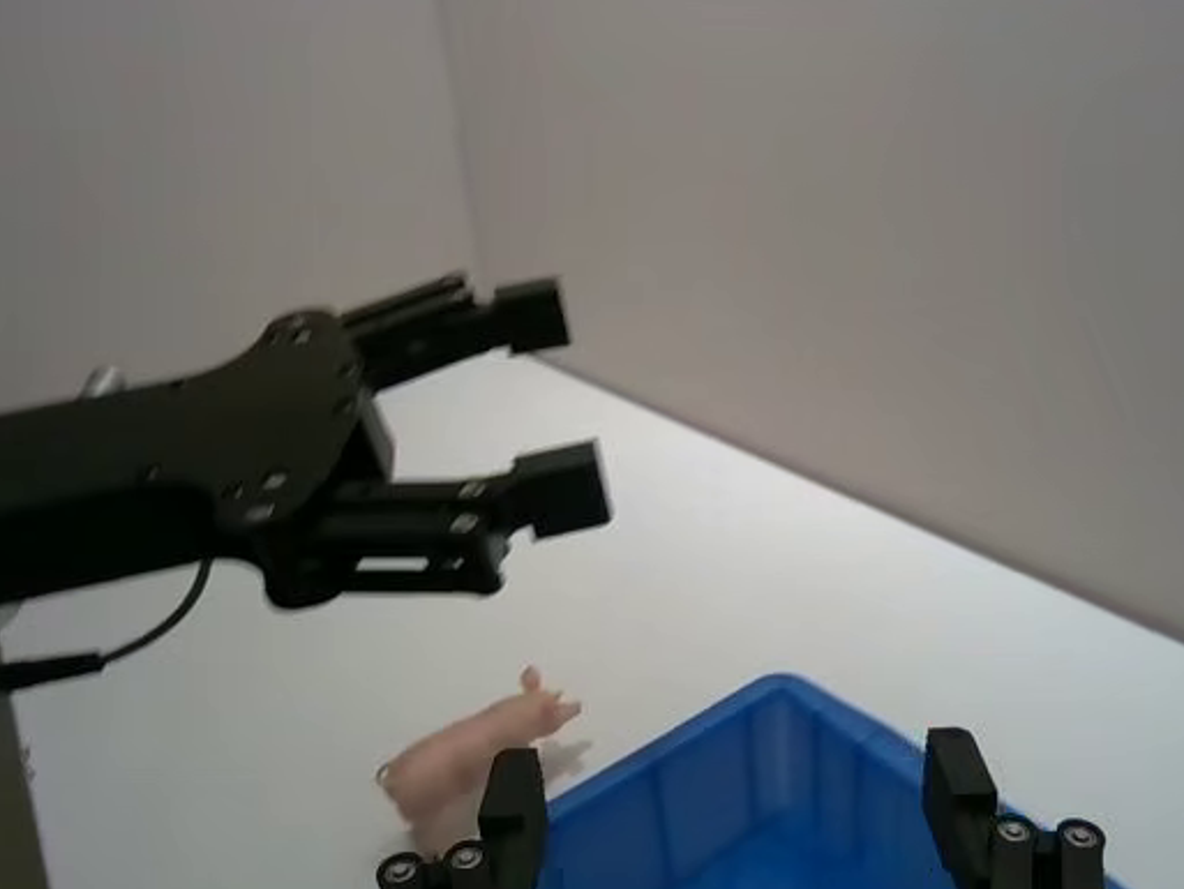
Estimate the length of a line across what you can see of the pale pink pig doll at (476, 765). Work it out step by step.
Physical size ≈ 8.8 cm
Edge pixels: (403, 815), (572, 702)
Apparent size = √((572 − 403)² + (815 − 702)²) = 203 px
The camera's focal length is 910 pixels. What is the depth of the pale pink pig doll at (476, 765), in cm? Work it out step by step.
Depth = focal length × physical size ÷ apparent size = 910 × 8.8 ÷ 203 = 39.4 cm
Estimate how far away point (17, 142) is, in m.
0.70
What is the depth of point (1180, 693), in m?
0.45
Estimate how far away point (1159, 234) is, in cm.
41.8
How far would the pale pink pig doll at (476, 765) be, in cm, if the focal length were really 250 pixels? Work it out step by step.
Depth = focal length × physical size ÷ apparent size = 250 × 8.8 ÷ 203 = 10.8 cm
